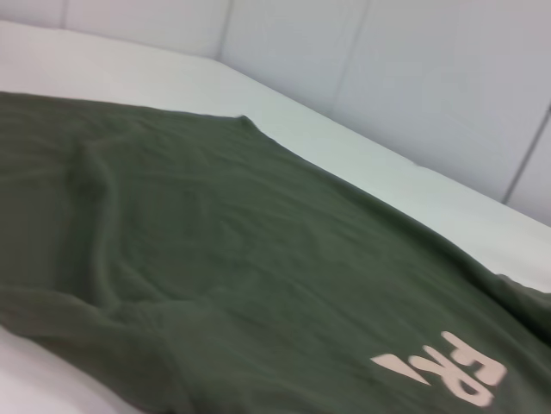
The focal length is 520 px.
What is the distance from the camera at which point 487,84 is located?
0.89m

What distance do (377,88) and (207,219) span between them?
687 millimetres

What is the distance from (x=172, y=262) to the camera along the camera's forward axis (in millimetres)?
352

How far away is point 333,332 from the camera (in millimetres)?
337

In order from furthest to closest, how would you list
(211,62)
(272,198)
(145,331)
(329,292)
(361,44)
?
(211,62)
(361,44)
(272,198)
(329,292)
(145,331)

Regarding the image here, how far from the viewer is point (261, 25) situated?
1.17m

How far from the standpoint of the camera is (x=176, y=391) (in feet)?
0.72

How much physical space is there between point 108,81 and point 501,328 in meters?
0.59

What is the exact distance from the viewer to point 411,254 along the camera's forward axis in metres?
0.51

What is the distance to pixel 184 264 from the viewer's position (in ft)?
1.16

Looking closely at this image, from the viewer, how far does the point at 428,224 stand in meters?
0.62

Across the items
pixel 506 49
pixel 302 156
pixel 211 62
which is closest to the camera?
pixel 302 156

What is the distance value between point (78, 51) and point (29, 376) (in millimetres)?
728

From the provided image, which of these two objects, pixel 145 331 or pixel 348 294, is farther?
pixel 348 294

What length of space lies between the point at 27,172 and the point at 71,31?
66.3cm

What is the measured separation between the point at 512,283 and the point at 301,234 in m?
0.20

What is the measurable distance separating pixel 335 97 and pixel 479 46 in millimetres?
293

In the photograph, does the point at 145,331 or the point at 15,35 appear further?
the point at 15,35

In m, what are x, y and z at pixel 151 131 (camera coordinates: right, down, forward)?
(-0.132, -0.088, 0.587)

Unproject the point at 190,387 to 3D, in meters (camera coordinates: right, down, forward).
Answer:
(-0.033, 0.073, 0.219)

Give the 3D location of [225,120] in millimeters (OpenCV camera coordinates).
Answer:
(-63, -127, 739)

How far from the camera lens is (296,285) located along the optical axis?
378mm

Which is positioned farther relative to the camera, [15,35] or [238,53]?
[238,53]
